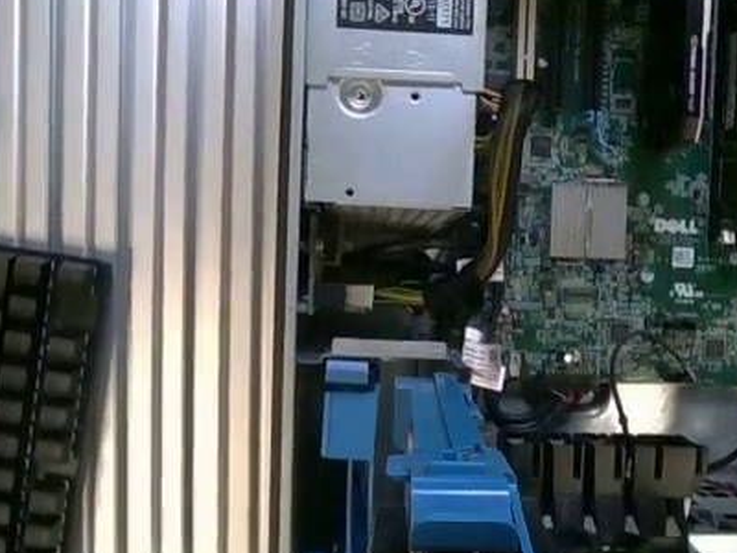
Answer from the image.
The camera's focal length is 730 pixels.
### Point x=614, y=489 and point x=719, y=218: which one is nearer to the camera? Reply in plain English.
Comparing point x=614, y=489 with point x=719, y=218, the nearer to the camera is point x=614, y=489.

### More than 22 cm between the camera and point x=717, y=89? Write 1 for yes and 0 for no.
1

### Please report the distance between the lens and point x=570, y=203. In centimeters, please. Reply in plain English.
In this image, the depth of point x=570, y=203 is roughly 41.1 cm.

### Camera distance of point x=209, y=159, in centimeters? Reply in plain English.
Relative to the camera, point x=209, y=159 sits at a depth of 44.4 cm.

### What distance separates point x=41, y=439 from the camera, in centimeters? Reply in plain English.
In camera coordinates, point x=41, y=439 has a depth of 40.7 cm.

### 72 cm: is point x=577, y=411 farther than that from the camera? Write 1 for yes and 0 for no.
0

